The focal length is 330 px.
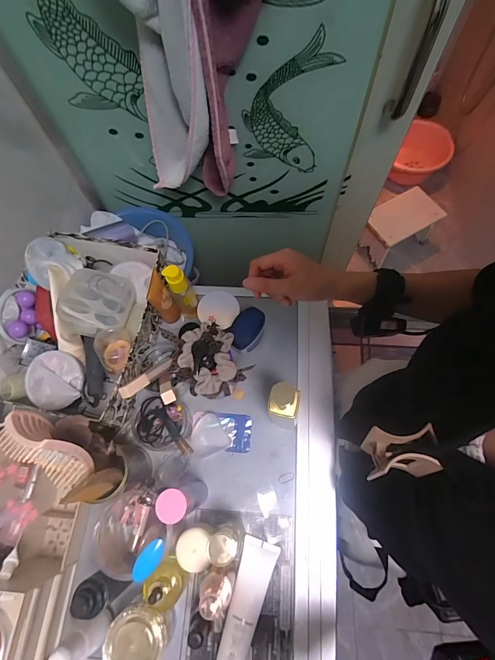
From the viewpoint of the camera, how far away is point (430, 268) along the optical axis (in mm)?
1634

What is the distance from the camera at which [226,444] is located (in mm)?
538

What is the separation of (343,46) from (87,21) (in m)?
0.457

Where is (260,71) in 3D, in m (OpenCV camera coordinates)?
(0.025, -0.504, 0.645)

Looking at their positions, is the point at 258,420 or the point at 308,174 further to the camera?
the point at 308,174

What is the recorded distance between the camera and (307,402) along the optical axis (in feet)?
1.793

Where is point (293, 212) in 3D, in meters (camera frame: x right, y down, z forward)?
(0.136, -0.349, 0.981)

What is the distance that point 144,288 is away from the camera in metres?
0.587

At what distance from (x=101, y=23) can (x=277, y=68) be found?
325 millimetres

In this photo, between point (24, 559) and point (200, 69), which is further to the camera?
point (200, 69)

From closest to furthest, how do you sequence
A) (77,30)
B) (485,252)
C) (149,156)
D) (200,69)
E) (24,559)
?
(24,559), (200,69), (77,30), (149,156), (485,252)

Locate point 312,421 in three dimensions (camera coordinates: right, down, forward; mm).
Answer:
(106, 150, 542)

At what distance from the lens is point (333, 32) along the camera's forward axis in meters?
0.568

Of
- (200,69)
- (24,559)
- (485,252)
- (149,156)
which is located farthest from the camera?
(485,252)

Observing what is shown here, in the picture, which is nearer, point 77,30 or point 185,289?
point 185,289

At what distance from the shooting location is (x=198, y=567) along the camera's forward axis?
443 mm

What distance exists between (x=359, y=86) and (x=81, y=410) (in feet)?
2.749

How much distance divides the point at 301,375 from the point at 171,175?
1.883 ft

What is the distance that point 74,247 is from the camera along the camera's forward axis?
2.014 ft

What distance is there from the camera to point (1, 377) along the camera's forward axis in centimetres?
52.3

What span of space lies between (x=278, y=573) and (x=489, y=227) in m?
1.742

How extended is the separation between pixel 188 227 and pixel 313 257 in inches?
18.39

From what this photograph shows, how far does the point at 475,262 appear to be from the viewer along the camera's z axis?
1.587 metres
